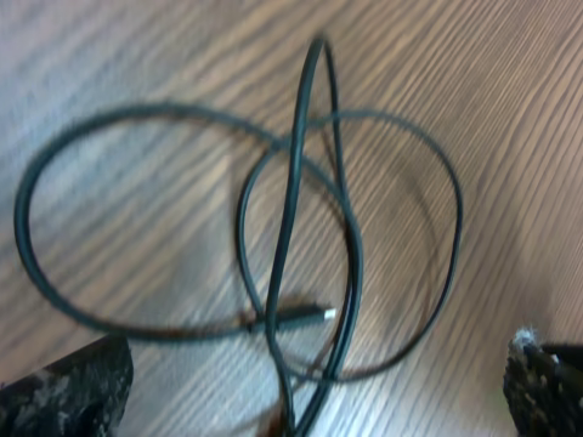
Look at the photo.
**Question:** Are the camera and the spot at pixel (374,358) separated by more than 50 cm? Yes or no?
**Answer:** no

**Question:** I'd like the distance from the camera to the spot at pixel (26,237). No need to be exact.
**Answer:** approximately 15 cm

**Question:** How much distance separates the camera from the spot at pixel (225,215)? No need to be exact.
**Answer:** approximately 18 cm

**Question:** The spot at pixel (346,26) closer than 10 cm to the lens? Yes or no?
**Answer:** no

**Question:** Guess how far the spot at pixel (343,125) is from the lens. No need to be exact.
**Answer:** approximately 20 cm

